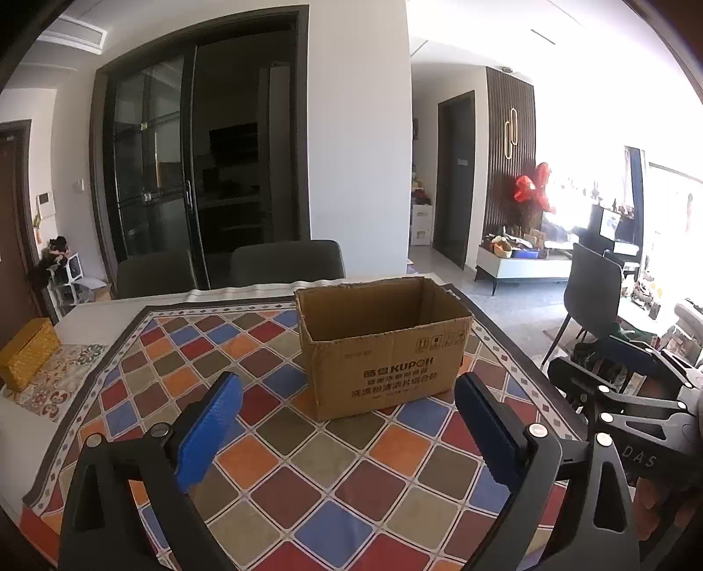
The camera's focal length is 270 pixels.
So how far away from us is the point at (159, 208) in this picture?
[A] 6421 mm
[B] 1388 mm
[C] 2986 mm
[D] 646 mm
[B]
Tell me how far into the scene the checkered tablecloth at (308, 466) sits, measured from the camera.
[A] 711 mm
[B] 463 mm
[C] 196 mm
[D] 301 mm
[D]
Is the point at (178, 343) or the open brown cardboard box at (387, 365) the nearer one?
[A] the point at (178, 343)
[B] the open brown cardboard box at (387, 365)
[B]
